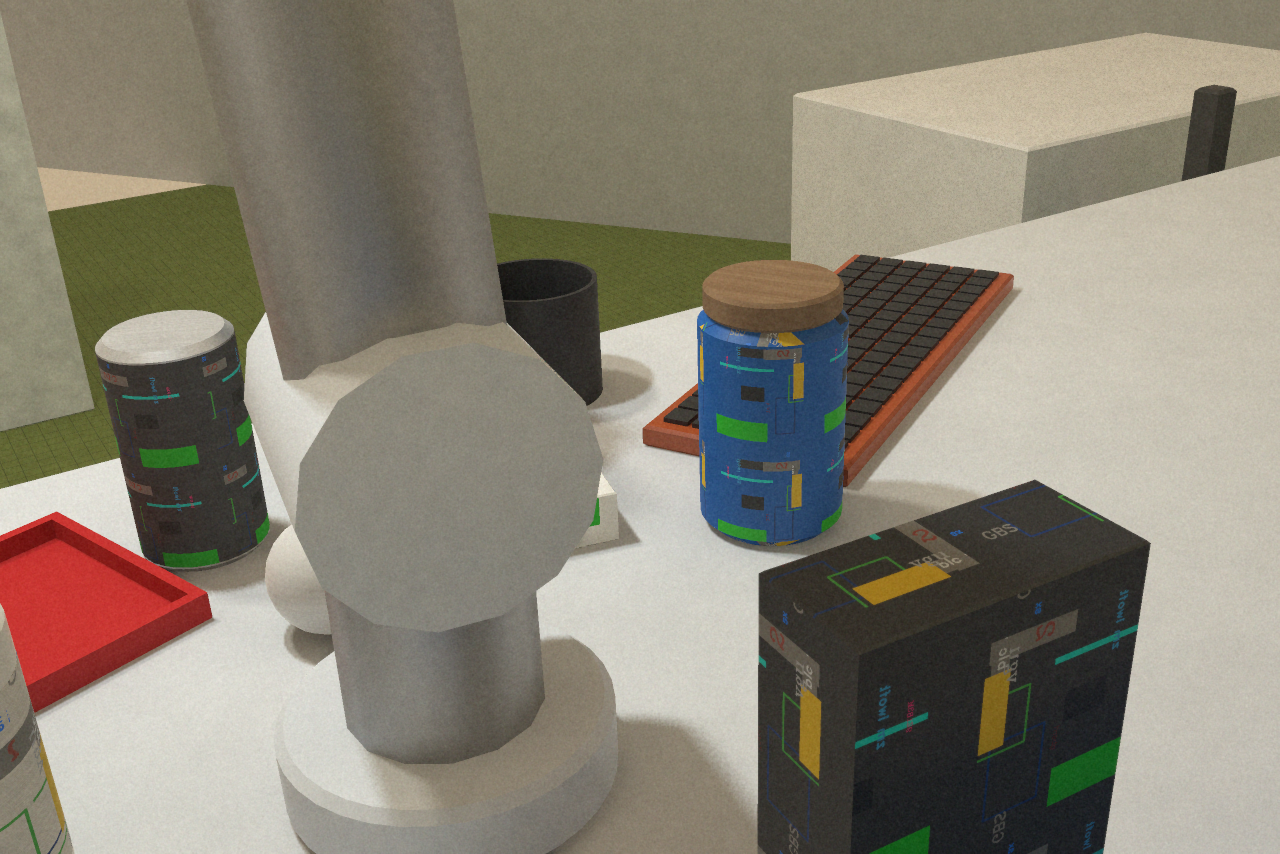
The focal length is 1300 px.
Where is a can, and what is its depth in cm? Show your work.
Location: (184, 438)
Endpoints: (159, 312), (210, 568)
Size in the image = sqrt((210 - 159)**2 + (568 - 312)**2) = 261 px
Actual size ~ 13.3 cm
Distance from the camera = focal length * actual size / size in the image = 1300 * 13.3 / 261 = 66.2 cm
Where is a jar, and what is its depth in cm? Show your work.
Location: (772, 400)
Endpoints: (773, 260), (773, 545)
Size in the image = 545 - 260 = 285 px
Actual size ~ 14.5 cm
Distance from the camera = focal length * actual size / size in the image = 1300 * 14.5 / 285 = 66.1 cm
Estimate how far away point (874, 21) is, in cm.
371.7
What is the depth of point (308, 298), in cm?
39.9
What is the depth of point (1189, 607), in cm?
60.9
